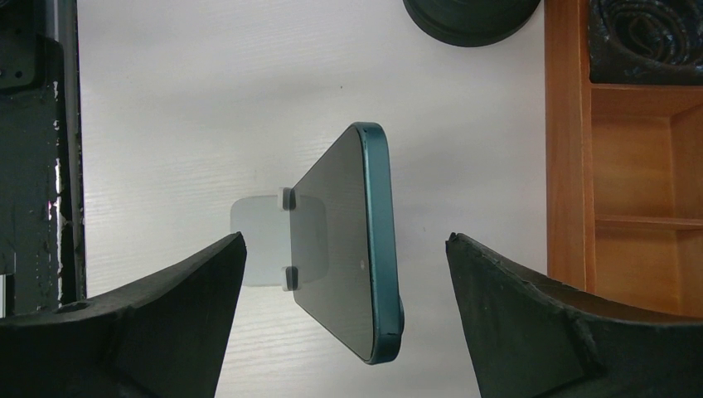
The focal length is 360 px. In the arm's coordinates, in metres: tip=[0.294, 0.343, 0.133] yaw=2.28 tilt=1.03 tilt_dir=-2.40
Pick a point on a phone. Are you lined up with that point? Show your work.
Phone: pixel (342, 248)
Where the gripper would land, going straight down: (346, 240)
Gap right in the picture ≈ 0.001 m
Gap up in the picture ≈ -0.003 m
Picture right, in the arm's axes = (cos(yaw), sin(yaw)) = (cos(2.28), sin(2.28)) = (-0.651, 0.759)
Picture up, in the arm's axes = (-sin(yaw), cos(yaw)) = (-0.759, -0.651)
Move = gap right × picture right + gap up × picture up = 0.001 × (-0.651, 0.759) + (-0.003) × (-0.759, -0.651) = (0.002, 0.003) m
Target = tip + move = (0.294, 0.343) + (0.002, 0.003) = (0.296, 0.346) m
Distance to move = √(0.002² + 0.003²) = 0.004 m
Lined up (within 0.02 m)? 0.004 < 0.02, so yes
